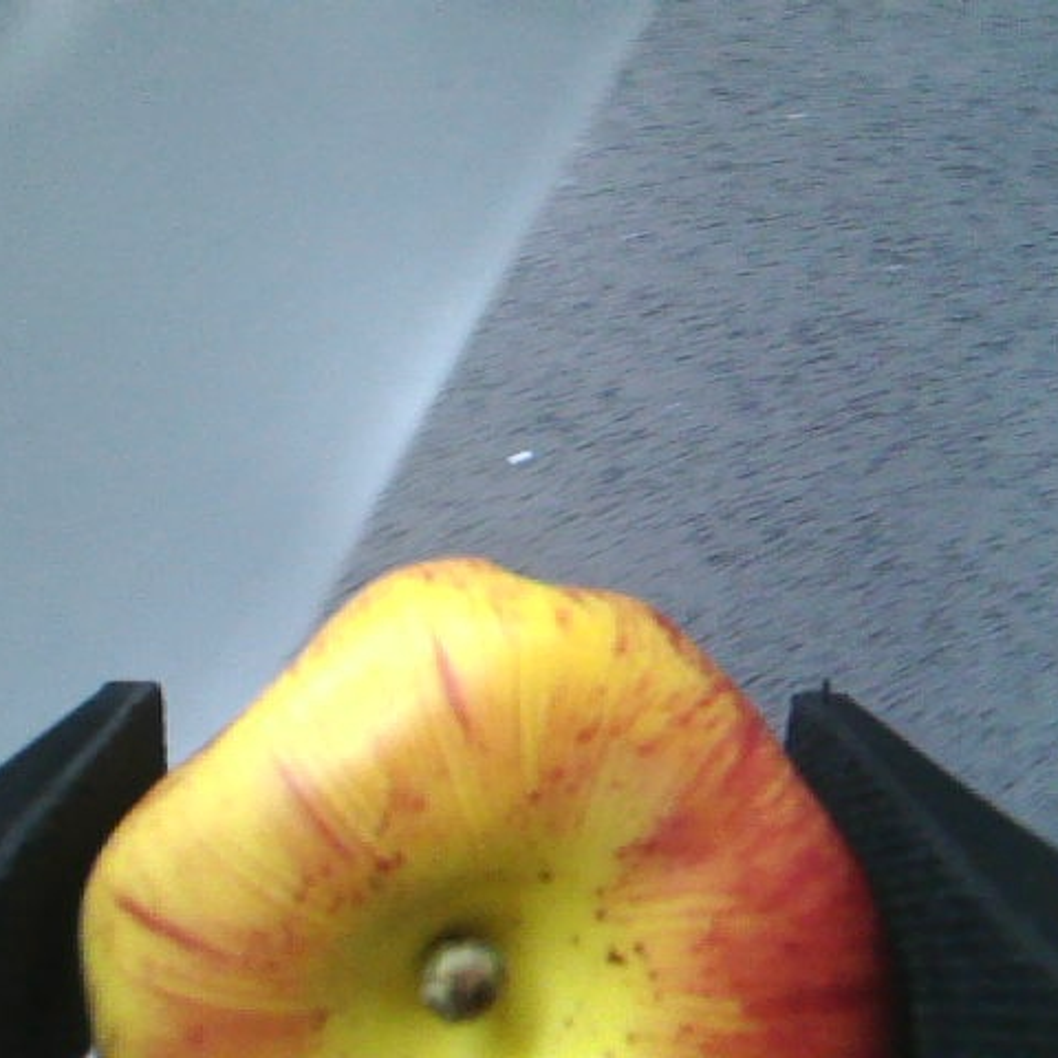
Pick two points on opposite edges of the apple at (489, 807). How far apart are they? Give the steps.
True size ≈ 5.8 cm
Opposite edges: (135, 807), (821, 807)
Size in pixels = 821 - 135 = 686 px
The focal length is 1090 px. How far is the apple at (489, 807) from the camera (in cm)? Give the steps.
Distance = focal length * true size / size in pixels = 1090 * 5.8 / 686 = 9.2 cm
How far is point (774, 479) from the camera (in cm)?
35.0
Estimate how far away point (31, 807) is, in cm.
9.0
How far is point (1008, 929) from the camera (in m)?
0.074
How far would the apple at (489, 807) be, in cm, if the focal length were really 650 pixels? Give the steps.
Distance = focal length * true size / size in pixels = 650 * 5.8 / 686 = 5.5 cm
